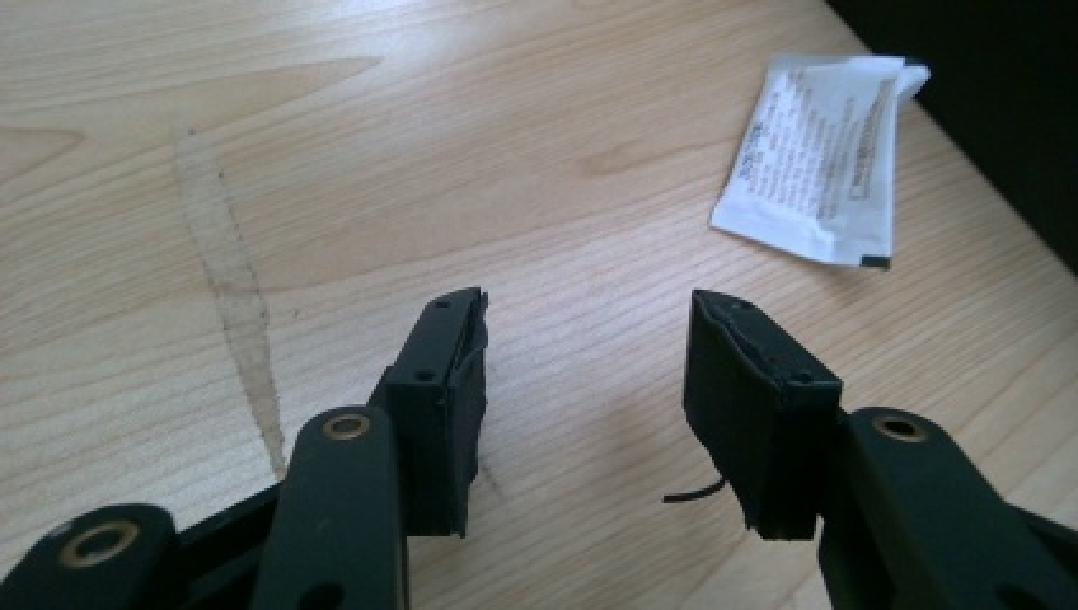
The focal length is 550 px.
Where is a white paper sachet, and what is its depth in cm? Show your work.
Position in the image: (807, 199)
Opposite edges: (746, 136), (893, 166)
Size in the image = sqrt((893 - 746)^2 + (166 - 136)^2) = 150 px
Actual size ≈ 3.8 cm
Depth = focal length * actual size / size in the image = 550 * 3.8 / 150 = 13.9 cm
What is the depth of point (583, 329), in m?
0.129
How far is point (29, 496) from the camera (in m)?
0.100
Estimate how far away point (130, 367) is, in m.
0.111
